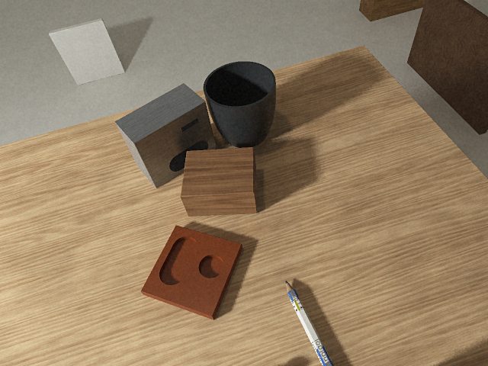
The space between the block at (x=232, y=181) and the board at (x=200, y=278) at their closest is 0.7 inches.
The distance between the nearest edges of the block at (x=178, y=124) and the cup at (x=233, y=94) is 0.2 inches.
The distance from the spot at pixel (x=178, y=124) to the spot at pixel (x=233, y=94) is 4.2 inches.
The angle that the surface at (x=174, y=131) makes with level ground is 90 degrees.
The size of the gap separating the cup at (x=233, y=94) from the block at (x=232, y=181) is 0.9 inches.
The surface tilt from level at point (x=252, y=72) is 89 degrees.
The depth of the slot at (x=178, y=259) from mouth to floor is 0.2 inches.
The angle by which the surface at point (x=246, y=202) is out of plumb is 0 degrees.
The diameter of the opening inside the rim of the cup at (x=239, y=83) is 3.0 inches.
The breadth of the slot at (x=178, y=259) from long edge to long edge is 1.0 inches.
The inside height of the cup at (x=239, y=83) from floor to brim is 2.7 inches.
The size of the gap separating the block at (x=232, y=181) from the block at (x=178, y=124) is 0.4 inches.
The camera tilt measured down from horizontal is 53 degrees.
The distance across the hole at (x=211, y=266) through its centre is 1.0 inches.
